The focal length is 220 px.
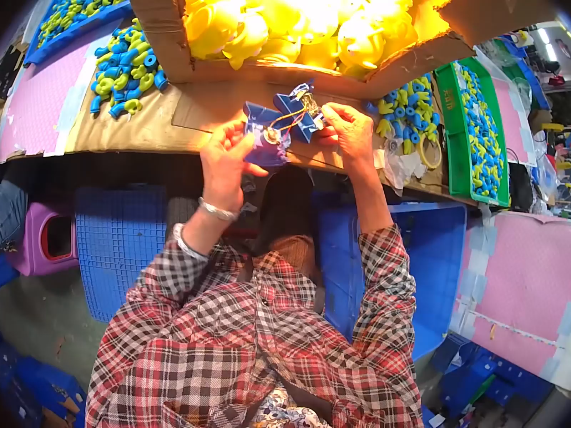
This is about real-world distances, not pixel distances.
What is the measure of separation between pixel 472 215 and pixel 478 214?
3.3 centimetres

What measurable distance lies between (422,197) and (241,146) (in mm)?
941

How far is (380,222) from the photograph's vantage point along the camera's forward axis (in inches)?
12.56

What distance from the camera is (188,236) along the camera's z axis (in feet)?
0.910

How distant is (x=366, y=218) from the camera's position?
13.33 inches

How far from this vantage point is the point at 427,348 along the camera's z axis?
2.180 ft

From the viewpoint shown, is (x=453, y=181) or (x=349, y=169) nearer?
(x=349, y=169)

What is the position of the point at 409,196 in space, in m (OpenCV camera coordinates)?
(0.571, -0.085, 0.896)

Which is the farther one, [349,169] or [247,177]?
[247,177]

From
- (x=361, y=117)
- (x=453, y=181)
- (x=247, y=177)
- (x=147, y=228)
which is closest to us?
(x=361, y=117)

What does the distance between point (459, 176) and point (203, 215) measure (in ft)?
1.895

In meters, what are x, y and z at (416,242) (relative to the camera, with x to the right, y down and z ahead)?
(0.559, 0.120, 0.809)

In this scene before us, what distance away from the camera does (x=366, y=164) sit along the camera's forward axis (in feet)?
0.997

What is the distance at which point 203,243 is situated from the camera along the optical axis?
11.55 inches

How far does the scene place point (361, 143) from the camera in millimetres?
302

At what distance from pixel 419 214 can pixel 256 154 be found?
0.762 metres

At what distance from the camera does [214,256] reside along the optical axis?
473 mm

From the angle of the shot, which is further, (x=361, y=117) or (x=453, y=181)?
(x=453, y=181)

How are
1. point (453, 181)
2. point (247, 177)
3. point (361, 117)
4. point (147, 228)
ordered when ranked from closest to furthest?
point (361, 117) < point (453, 181) < point (147, 228) < point (247, 177)

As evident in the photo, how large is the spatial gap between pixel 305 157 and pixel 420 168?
29.9cm

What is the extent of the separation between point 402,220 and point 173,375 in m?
0.896

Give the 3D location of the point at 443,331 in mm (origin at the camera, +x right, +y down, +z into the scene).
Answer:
(664, 489, 640)

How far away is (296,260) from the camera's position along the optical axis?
1.690 ft
